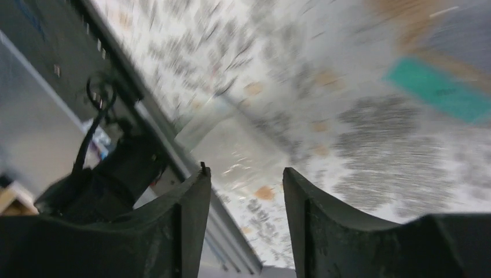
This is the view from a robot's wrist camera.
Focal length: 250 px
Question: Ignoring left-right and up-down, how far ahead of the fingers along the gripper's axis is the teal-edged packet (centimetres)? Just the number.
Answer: 6.6

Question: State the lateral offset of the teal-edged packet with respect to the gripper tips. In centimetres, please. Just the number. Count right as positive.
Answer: 12.8

